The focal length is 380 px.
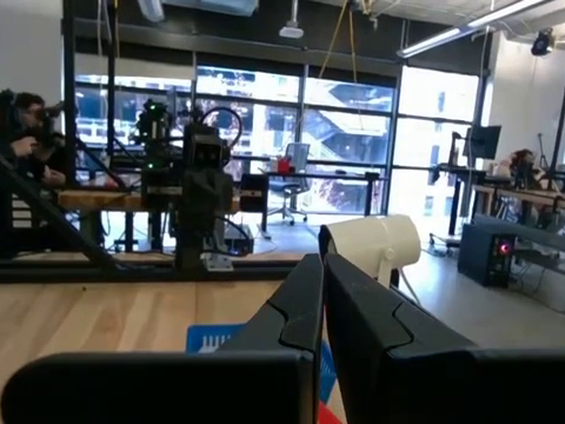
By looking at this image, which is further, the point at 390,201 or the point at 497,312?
the point at 390,201

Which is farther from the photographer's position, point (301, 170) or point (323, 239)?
point (301, 170)

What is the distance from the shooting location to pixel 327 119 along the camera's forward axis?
4478mm

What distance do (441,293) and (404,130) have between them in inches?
91.84

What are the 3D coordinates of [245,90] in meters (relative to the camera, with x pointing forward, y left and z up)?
(4.260, 0.409, 1.351)

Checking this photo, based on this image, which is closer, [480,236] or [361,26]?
[480,236]

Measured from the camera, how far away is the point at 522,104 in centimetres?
419.6

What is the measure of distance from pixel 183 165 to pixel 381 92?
14.272ft

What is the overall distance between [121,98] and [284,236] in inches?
84.46

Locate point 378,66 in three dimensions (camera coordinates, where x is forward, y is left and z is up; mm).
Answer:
(4444, -1125, 1702)

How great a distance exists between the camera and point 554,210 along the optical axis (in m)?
2.91

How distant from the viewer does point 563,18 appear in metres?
3.79

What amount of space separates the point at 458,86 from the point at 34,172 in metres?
4.53

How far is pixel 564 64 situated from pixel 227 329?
4.89 m

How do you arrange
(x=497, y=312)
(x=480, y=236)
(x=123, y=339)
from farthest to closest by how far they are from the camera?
(x=480, y=236)
(x=497, y=312)
(x=123, y=339)

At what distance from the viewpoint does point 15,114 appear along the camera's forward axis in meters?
1.71

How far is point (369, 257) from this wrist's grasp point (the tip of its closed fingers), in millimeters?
523

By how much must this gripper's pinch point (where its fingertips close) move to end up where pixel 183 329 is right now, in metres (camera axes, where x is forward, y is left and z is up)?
(0.448, 0.156, -0.151)

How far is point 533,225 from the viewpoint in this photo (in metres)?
3.31

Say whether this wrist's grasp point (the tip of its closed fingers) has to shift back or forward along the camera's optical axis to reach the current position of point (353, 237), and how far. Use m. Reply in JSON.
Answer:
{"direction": "forward", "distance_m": 0.510}

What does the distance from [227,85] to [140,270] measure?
381.6cm

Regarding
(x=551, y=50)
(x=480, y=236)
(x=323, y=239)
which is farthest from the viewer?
(x=551, y=50)

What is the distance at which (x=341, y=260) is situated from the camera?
0.322 ft

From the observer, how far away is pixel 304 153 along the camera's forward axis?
432.0 centimetres

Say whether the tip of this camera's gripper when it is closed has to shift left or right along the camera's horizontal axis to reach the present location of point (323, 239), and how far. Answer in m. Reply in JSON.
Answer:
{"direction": "right", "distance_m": 0.056}

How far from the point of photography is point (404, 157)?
4.67m

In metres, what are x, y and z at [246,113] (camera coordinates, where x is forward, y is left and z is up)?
(4.307, 0.400, 1.100)
